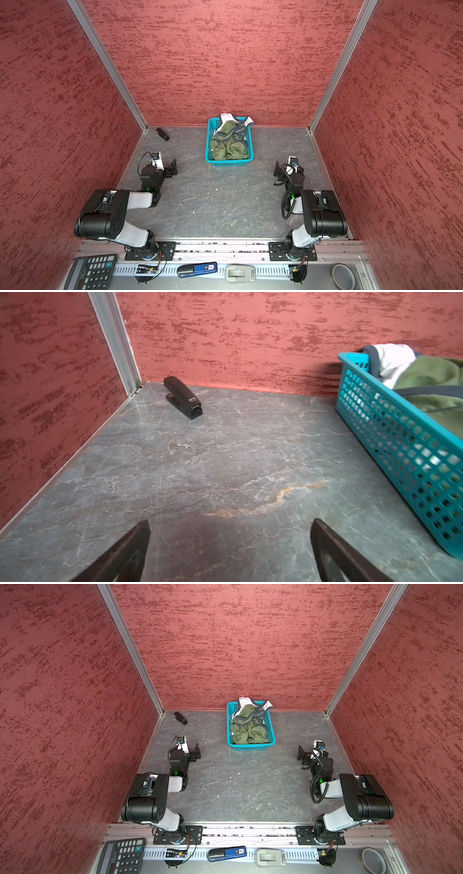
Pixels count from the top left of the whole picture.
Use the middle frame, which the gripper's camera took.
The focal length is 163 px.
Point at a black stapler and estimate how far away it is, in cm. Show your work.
Pixel: (183, 397)
Endpoints: (163, 381), (201, 414)
Apparent size = √((201 - 163)² + (414 - 381)²) = 50 px
True size ≈ 10.7 cm
Distance = focal length × true size / apparent size = 163 × 10.7 / 50 = 34.9 cm
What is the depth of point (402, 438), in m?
0.215
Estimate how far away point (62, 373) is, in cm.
27.9
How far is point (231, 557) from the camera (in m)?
0.170
